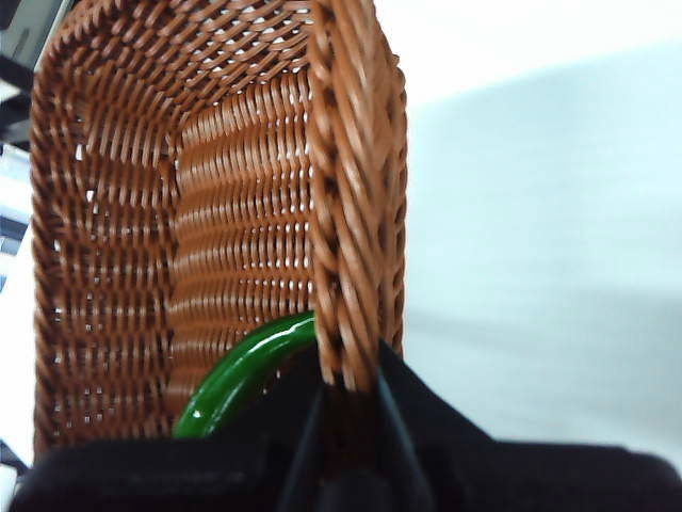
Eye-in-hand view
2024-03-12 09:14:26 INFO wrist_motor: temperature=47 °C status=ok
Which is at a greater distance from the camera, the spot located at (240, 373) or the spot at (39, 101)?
The spot at (39, 101).
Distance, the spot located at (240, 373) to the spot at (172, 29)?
14.4 centimeters.
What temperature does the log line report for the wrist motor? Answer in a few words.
47 °C
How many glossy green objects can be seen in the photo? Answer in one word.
One
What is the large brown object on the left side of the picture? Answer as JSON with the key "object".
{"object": "basket"}
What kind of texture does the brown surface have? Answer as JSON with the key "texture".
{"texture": "woven"}
